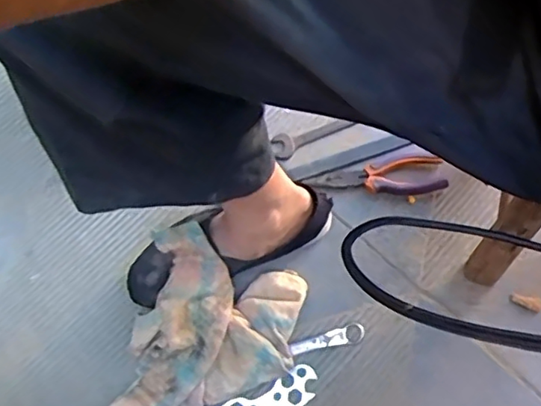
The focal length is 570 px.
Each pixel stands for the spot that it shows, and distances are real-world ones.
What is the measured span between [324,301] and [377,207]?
0.135 meters

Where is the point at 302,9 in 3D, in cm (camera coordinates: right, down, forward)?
(1.8, -10.6, 31.6)

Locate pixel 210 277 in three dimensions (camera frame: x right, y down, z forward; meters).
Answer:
(-0.064, 0.084, 0.664)

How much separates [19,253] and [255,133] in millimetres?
439

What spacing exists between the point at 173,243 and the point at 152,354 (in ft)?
0.426

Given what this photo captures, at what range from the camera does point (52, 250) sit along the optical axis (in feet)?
2.611

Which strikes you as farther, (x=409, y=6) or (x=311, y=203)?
(x=311, y=203)

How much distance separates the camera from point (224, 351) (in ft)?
2.182

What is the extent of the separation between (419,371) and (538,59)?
1.446 feet

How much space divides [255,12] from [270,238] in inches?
14.76

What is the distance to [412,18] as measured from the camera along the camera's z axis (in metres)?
0.335

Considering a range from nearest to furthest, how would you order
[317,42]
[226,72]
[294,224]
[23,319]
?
[317,42], [226,72], [294,224], [23,319]

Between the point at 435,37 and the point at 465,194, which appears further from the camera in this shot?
the point at 465,194

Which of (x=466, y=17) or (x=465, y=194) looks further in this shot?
(x=465, y=194)

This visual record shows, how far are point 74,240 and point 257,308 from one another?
0.274 m

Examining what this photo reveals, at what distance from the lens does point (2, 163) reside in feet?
2.707

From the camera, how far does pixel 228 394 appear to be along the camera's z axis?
66.3 centimetres

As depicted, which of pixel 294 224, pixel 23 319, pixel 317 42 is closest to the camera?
pixel 317 42

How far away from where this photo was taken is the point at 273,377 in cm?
67.5

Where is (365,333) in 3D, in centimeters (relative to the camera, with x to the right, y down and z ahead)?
(11.5, 15.6, 68.1)

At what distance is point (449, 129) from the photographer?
1.246ft

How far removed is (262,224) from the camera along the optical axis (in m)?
0.634

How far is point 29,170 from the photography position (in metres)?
0.838
